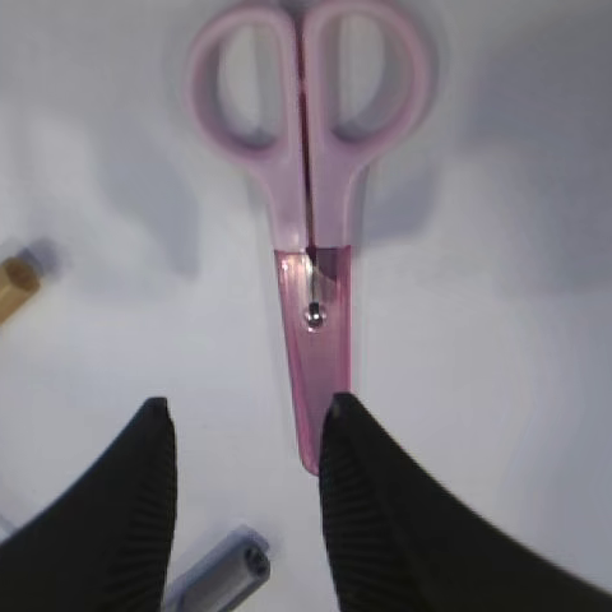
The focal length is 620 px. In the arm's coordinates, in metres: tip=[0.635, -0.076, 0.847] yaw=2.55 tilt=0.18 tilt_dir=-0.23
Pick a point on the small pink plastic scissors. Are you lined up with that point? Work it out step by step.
Small pink plastic scissors: at (309, 230)
Going straight down, the gripper lands at: (269, 295)
Offset right in the image ≈ 0.009 m
Offset up in the image ≈ 0.021 m
Image right, in the arm's axes = (cos(yaw), sin(yaw)) = (cos(2.55), sin(2.55)) = (-0.830, 0.558)
Image up, in the arm's axes = (-sin(yaw), cos(yaw)) = (-0.558, -0.830)
Move = offset right × image right + offset up × image up = 0.009 × (-0.830, 0.558) + 0.021 × (-0.558, -0.830) = (-0.019, -0.012) m
Target = tip + move = (0.635, -0.076) + (-0.019, -0.012) = (0.616, -0.088) m
Distance to move = √((-0.019)² + (-0.012)²) = 0.022 m
Lined up (within 0.02 m)? 0.022 ≥ 0.02, so no
